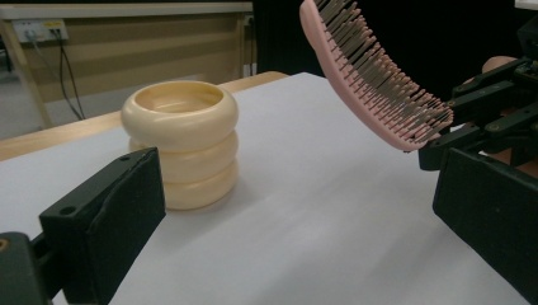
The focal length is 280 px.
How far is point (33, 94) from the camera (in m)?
1.236
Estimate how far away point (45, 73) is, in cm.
121.7
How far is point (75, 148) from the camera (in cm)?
34.8
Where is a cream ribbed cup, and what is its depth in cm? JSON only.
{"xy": [201, 121], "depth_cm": 22.3}
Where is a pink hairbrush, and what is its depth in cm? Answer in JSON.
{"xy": [400, 111], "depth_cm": 16.1}
